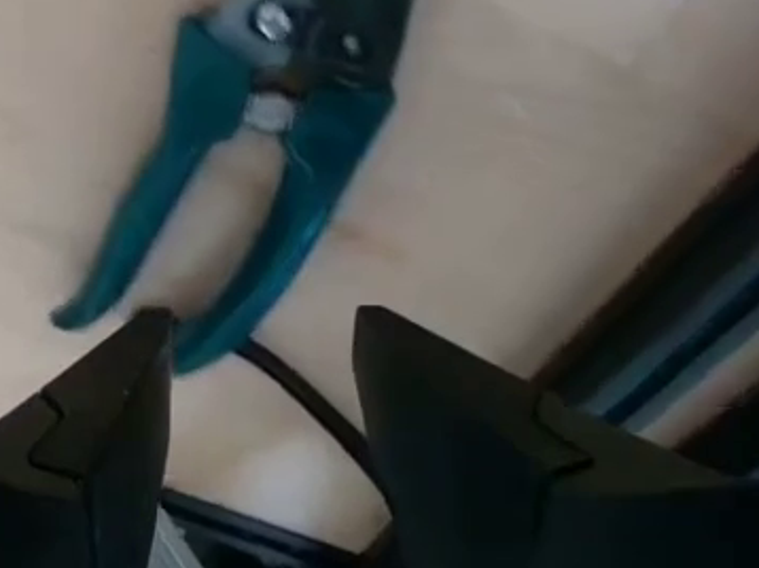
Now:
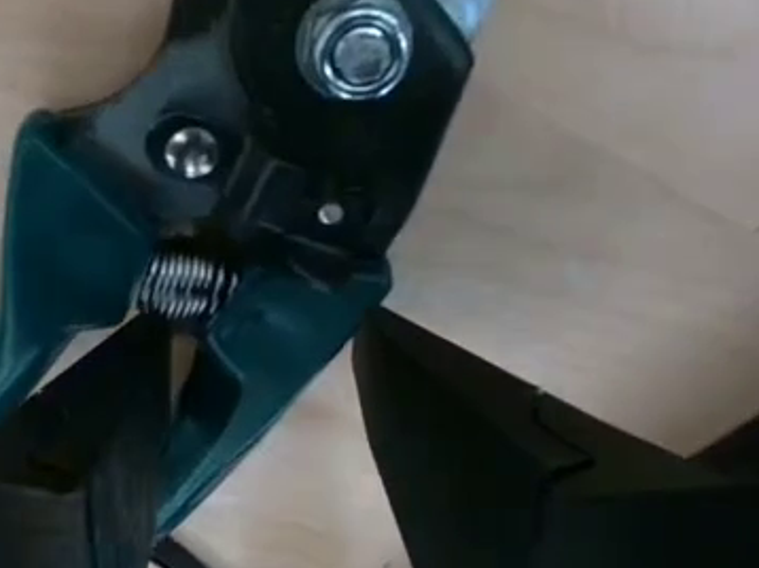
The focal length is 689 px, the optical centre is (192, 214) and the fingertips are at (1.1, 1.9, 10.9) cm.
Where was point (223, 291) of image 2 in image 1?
[295, 113]
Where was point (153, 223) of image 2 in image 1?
[253, 72]
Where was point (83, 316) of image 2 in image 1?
[215, 133]
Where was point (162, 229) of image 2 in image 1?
[258, 75]
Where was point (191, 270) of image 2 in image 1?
[276, 101]
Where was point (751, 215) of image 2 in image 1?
[618, 56]
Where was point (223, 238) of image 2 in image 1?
[295, 76]
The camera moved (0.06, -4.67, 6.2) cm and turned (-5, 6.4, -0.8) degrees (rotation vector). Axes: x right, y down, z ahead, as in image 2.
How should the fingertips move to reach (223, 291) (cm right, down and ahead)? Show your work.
In image 1: (295, 113)
Lens distortion: small
Without the rotation = (295, 113) rotated by (5, -6.4, 0.8) degrees = (220, 53)
Disparity in y = 53 − 291 = -238 px
Pixels from centre = 53 − 214 = -161 px
Depth = (focal length × move down − pixels from centre × move ahead) ÷ disparity = (689 × (-4.67) − (-161) × 6.2) ÷ (-238) = (-3217.63 − (-998.2)) ÷ (-238) = -2219.43 ÷ (-238) = 9.3 cm
Right of the camera = (x − centre x) × depth ÷ focal length = (223 − 192) × 9.3 ÷ 689 = 0.4 cm
Down from the camera = (y − centre y) × depth ÷ focal length = (291 − 214) × 9.3 ÷ 689 = 1.0 cm
From the fingertips = (right, down, depth) − fingertips = (0.4, 1.0, 9.3) − (1.1, 1.9, 10.9) = (-0.7, -0.9, -1.6) cm
If I closed now, would that point be between the fingertips? maybe
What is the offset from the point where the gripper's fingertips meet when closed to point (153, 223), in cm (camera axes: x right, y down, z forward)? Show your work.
In image 1: (253, 72)
Lens distortion: small
Without the rotation = (253, 72) rotated by (5, -6.4, 0.8) degrees = (179, 9)
Disparity in y = 9 − 223 = -214 px
Pixels from centre = 9 − 214 = -205 px
Depth = (focal length × move down − pixels from centre × move ahead) ÷ disparity = (689 × (-4.67) − (-205) × 6.2) ÷ (-214) = (-3217.63 − (-1271)) ÷ (-214) = -1946.63 ÷ (-214) = 9.1 cm
Right of the camera = (x − centre x) × depth ÷ focal length = (153 − 192) × 9.1 ÷ 689 = -0.5 cm
Down from the camera = (y − centre y) × depth ÷ focal length = (223 − 214) × 9.1 ÷ 689 = 0.1 cm
From the fingertips = (right, down, depth) − fingertips = (-0.5, 0.1, 9.1) − (1.1, 1.9, 10.9) = (-1.6, -1.8, -1.8) cm
If I closed now, would that point be between the fingertips? no
